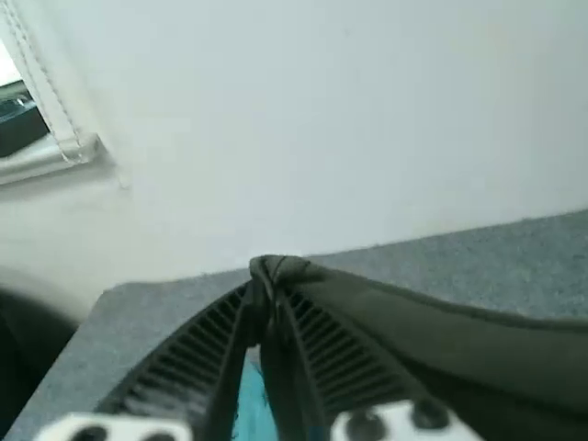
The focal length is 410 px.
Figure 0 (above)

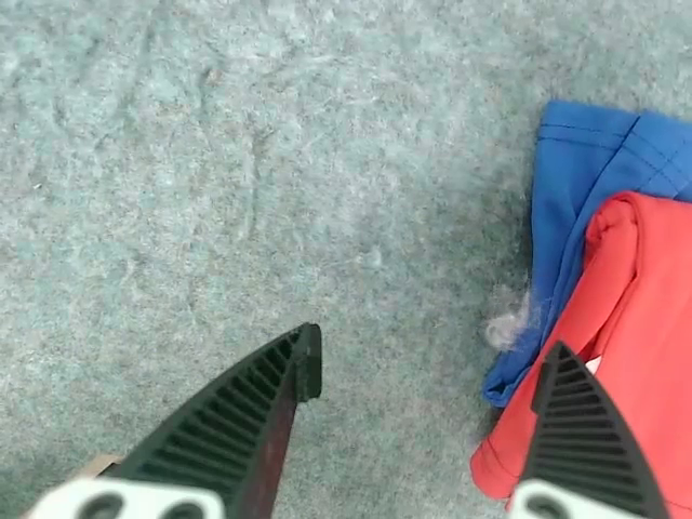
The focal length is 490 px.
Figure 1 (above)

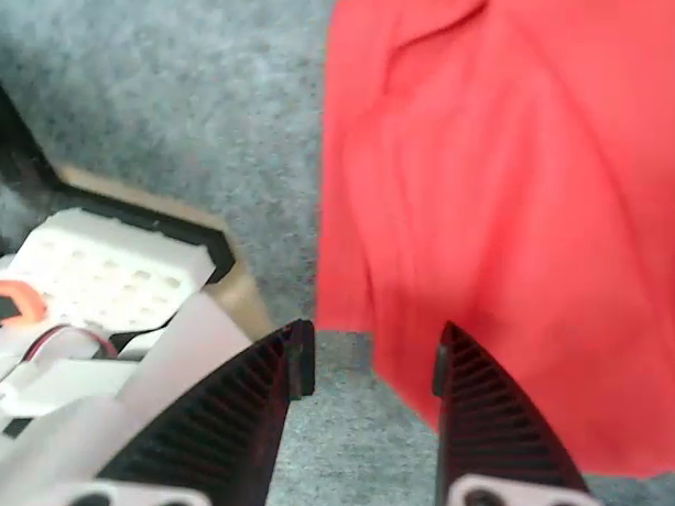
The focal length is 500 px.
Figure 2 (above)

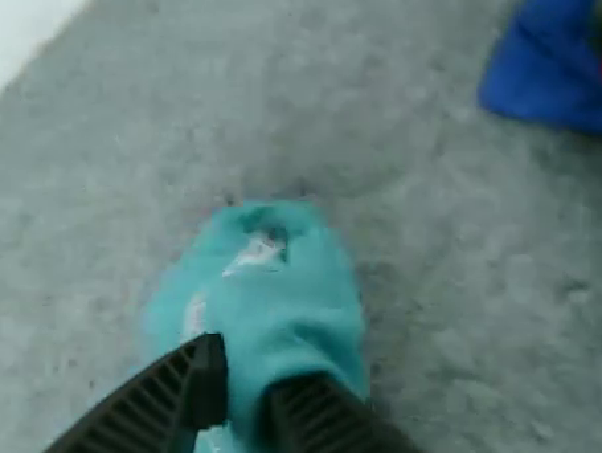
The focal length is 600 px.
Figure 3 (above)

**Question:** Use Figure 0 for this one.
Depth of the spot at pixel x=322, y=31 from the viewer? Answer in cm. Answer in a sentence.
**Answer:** The spot at pixel x=322, y=31 is at a depth of 49.1 cm.

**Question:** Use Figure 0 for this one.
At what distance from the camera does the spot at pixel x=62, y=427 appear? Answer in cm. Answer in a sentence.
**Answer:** The z-distance from the camera to the spot at pixel x=62, y=427 is 7.1 cm.

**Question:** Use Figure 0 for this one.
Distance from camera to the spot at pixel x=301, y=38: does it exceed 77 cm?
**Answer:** No

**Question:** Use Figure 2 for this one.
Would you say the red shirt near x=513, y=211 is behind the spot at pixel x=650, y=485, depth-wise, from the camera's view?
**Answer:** No

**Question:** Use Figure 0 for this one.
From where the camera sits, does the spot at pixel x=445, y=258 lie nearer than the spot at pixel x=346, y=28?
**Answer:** No

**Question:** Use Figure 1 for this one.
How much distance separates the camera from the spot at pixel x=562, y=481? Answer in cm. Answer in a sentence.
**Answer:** Looking through the camera, the spot at pixel x=562, y=481 is about 8.0 cm away.

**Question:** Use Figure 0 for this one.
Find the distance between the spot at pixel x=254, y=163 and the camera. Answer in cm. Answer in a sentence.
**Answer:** The camera sees the spot at pixel x=254, y=163 at a depth of 58.4 cm.

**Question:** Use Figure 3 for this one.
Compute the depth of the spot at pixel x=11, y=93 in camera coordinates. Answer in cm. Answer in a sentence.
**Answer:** The spot at pixel x=11, y=93 sits 39.6 cm from the camera.

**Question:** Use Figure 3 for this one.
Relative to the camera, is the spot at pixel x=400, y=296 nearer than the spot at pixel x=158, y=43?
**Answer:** Yes

